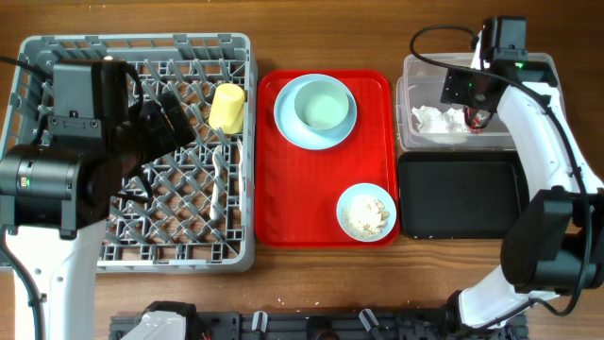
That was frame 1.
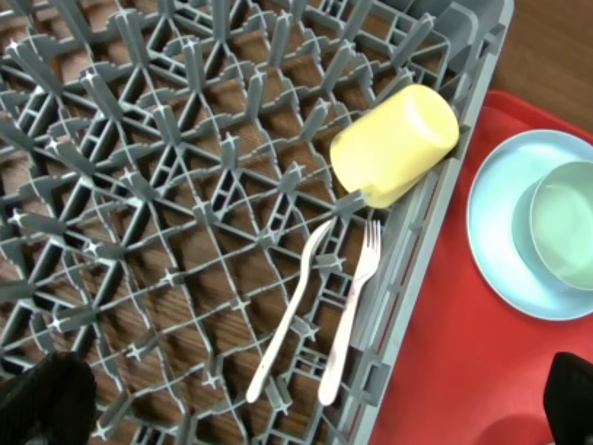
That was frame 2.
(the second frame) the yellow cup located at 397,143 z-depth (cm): 34.7
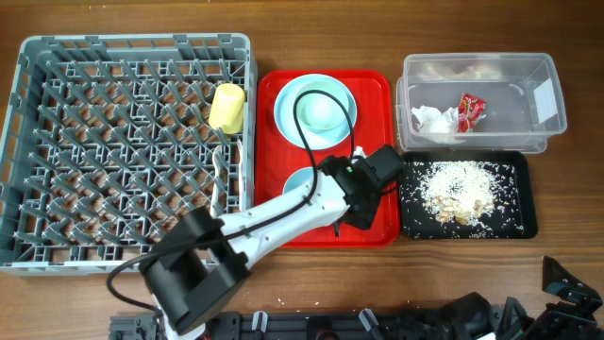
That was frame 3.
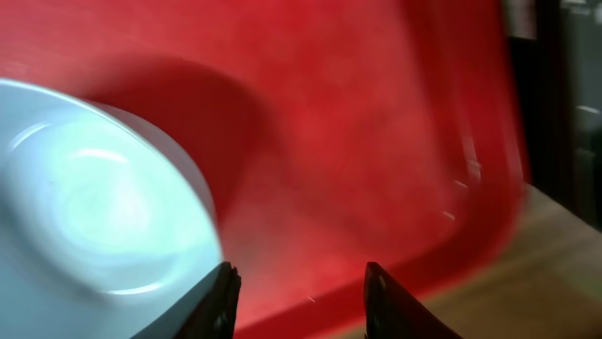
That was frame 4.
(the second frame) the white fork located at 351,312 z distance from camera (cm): 39.8
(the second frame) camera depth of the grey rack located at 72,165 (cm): 37.2
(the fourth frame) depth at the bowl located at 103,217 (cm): 13.1
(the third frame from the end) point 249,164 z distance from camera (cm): 41.8
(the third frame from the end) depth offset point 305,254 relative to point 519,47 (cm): -7.8
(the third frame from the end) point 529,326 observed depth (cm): 44.7
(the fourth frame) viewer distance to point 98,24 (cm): 11.6
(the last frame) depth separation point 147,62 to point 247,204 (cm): 2.2
